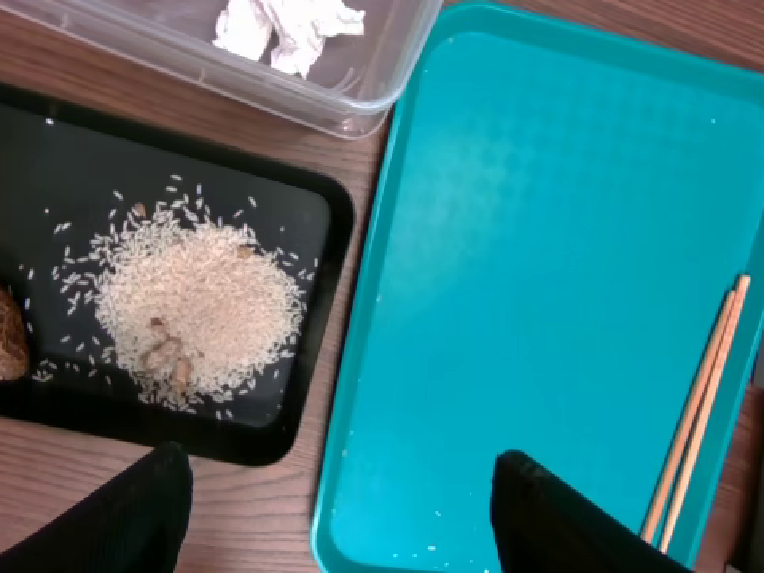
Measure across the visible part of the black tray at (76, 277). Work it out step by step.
Actual span ≈ 19.8 cm
Edge pixels: (39, 421), (119, 117)
Span in pixels = √((119 − 39)² + (421 − 117)²) = 314 px
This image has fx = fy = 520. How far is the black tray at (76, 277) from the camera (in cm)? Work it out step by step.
Distance from the camera = focal length × actual span ÷ span in pixels = 520 × 19.8 ÷ 314 = 32.8 cm
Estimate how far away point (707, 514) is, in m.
0.41
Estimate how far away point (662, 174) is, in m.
0.37
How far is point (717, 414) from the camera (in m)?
0.40
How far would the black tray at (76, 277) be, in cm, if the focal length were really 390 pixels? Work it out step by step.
Distance from the camera = focal length × actual span ÷ span in pixels = 390 × 19.8 ÷ 314 = 24.6 cm
